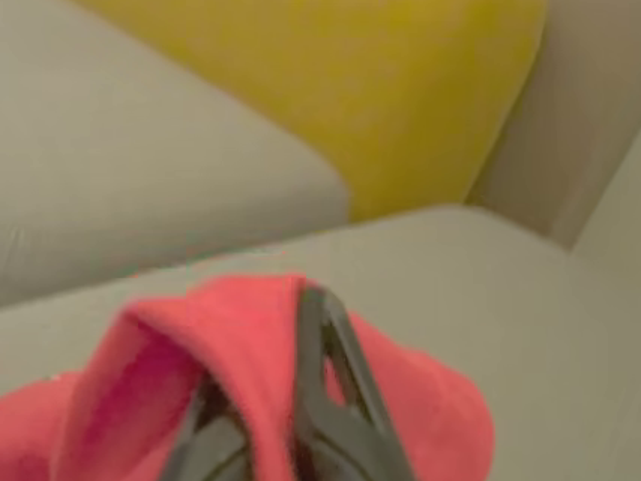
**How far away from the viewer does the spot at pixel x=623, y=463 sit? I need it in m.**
0.555 m

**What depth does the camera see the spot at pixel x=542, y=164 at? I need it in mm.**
1165 mm

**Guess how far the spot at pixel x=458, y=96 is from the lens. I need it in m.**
1.011 m

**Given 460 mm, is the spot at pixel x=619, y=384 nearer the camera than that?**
no

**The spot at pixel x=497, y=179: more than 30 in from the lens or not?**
yes

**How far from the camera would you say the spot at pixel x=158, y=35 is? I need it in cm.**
121.2 cm

